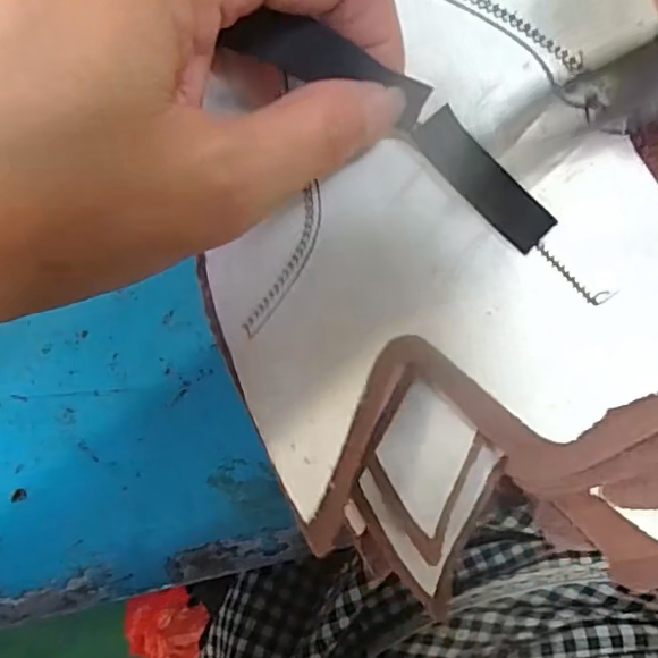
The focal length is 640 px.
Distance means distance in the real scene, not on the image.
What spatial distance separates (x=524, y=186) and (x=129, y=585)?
0.194 meters

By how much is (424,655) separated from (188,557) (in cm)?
14.0

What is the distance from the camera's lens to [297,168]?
0.439 ft

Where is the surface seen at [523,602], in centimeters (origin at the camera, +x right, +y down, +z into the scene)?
(9.2, 13.0, 30.2)

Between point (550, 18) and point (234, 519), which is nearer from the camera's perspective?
point (550, 18)

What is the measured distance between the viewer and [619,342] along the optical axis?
0.566 ft

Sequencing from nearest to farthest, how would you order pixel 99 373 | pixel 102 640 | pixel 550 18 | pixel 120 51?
1. pixel 120 51
2. pixel 550 18
3. pixel 99 373
4. pixel 102 640

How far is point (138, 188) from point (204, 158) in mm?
13

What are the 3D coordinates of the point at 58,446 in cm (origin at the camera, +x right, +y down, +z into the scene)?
(-9.9, 4.3, 23.4)

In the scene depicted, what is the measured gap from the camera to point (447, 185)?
0.566 feet

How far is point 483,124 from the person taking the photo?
0.559 ft

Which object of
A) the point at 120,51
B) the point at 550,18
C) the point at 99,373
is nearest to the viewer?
the point at 120,51

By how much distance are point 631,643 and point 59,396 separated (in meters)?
0.253

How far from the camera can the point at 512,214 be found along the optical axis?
0.561 ft

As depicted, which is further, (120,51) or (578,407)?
(578,407)

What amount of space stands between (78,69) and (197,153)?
0.075 feet

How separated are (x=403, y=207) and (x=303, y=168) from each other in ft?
0.151

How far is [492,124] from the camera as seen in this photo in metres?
0.170

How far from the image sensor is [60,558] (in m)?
0.236

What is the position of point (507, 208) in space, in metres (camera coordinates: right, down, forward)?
(0.048, -0.033, 0.171)

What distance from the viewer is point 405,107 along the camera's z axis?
0.160 metres

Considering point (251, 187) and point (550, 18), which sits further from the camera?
point (550, 18)

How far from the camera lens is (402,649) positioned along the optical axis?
1.027 ft
